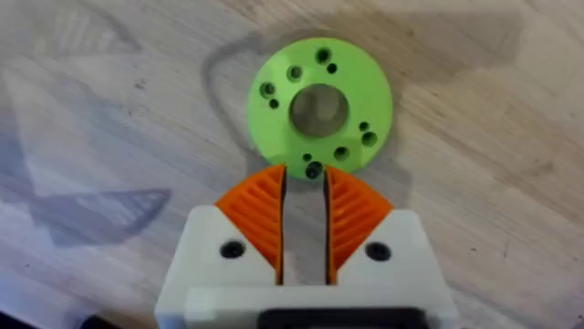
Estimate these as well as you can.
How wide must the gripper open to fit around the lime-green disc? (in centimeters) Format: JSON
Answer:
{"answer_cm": 8.8}
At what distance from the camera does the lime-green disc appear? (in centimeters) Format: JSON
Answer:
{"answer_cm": 19.7}
